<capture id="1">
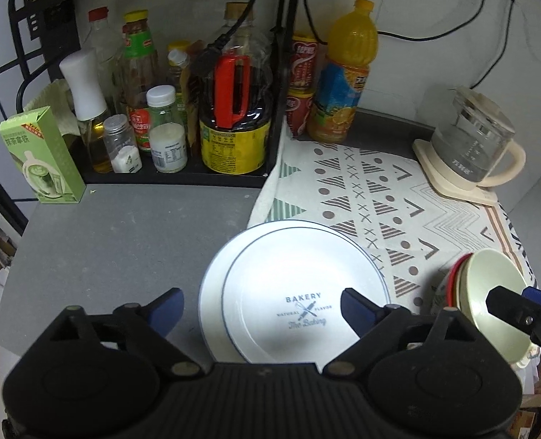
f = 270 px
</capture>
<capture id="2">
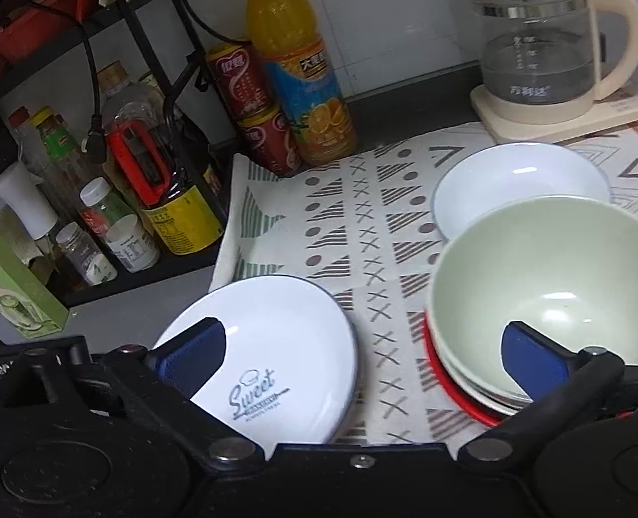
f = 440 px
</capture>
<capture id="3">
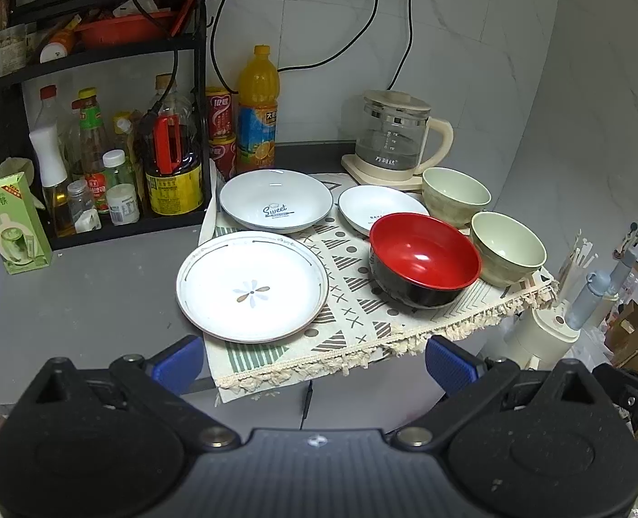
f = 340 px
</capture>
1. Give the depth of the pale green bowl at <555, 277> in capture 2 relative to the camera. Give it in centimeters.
28.5 centimeters.
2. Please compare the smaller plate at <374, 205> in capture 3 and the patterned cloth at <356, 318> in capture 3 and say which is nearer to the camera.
The patterned cloth.
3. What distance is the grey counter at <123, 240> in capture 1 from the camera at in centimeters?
33.0 centimeters.
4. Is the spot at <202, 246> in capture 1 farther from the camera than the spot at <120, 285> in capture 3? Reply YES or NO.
NO.
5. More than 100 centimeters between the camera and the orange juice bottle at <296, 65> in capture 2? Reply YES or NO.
NO.
